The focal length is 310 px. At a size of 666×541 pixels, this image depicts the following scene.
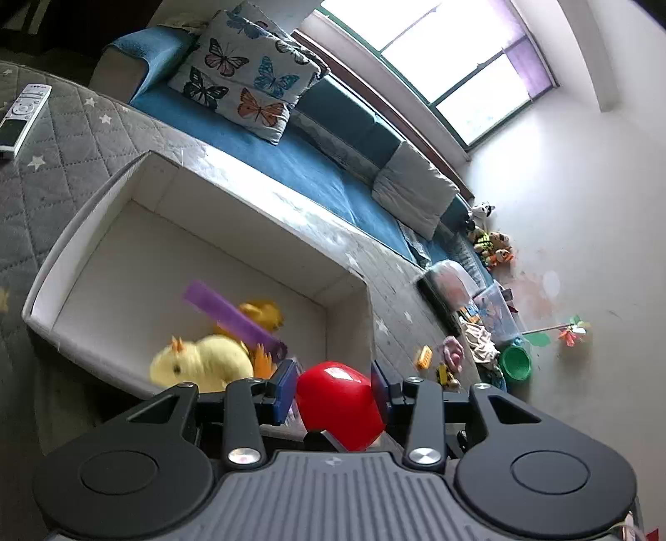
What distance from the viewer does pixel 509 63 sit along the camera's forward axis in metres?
1.949

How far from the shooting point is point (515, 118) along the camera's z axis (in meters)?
2.364

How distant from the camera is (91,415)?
15.6cm

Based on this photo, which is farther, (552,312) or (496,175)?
(496,175)

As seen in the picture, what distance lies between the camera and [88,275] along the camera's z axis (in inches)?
7.70

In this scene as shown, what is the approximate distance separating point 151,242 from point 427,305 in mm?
551

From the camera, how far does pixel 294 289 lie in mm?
365

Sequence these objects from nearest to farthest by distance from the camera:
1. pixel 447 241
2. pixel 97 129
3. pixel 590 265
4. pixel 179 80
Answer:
pixel 97 129 < pixel 179 80 < pixel 590 265 < pixel 447 241

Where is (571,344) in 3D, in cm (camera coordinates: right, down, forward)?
(148.5, 32.2, 151.1)

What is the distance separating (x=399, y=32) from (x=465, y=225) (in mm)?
1723

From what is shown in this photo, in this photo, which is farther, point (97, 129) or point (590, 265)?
point (590, 265)

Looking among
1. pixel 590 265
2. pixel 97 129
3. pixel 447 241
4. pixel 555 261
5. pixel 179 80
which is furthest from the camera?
pixel 447 241

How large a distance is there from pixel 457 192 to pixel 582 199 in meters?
1.061

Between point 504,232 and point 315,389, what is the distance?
100.94 inches

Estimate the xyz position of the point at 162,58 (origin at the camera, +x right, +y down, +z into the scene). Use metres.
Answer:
(-0.627, -0.850, 0.741)

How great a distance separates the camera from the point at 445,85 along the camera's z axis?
7.189 feet

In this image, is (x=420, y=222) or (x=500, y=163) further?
(x=500, y=163)

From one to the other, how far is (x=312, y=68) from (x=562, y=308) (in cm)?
210.5

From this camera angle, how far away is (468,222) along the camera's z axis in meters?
2.289

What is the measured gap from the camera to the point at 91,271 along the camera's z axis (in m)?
0.199

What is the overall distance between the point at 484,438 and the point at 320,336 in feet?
0.992

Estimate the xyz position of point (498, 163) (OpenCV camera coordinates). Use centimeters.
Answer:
(152.8, -121.8, 243.4)

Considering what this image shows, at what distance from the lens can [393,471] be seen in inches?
2.21
